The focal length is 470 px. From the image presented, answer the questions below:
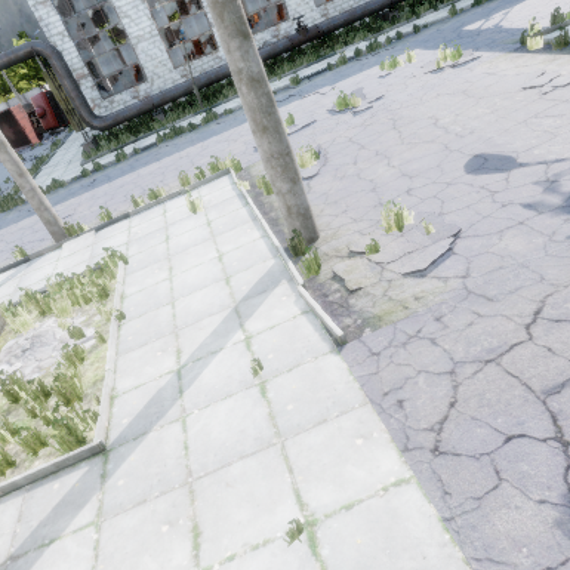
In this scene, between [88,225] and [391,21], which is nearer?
[88,225]

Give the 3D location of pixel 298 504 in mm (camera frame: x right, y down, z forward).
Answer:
(117, 1937, 4006)

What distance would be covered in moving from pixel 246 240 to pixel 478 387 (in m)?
5.73

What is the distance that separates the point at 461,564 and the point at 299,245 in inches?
212

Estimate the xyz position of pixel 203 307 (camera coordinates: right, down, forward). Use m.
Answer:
(-1.31, 0.38, 7.59)

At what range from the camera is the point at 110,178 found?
61.4 feet

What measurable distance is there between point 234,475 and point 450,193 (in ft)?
19.1

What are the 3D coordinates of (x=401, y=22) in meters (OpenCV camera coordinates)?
(5.72, -12.68, 24.54)

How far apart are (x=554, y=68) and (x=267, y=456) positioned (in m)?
11.4

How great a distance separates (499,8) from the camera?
64.5ft

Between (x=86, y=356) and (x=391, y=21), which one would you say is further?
(x=391, y=21)

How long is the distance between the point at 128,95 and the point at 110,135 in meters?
3.29

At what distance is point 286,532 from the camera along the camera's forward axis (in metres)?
3.82

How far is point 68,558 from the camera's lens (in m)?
4.32

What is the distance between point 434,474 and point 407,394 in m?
0.96

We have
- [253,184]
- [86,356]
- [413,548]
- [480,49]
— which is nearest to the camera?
[413,548]

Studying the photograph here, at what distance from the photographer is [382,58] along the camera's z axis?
19508 millimetres

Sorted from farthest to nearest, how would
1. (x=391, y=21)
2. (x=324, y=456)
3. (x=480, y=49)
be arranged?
(x=391, y=21) > (x=480, y=49) > (x=324, y=456)

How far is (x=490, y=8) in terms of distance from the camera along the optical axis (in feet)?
66.7

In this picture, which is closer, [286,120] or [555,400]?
[555,400]

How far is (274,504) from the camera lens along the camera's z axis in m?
4.08

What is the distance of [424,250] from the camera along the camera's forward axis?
6775 mm

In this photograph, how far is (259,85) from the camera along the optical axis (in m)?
6.98
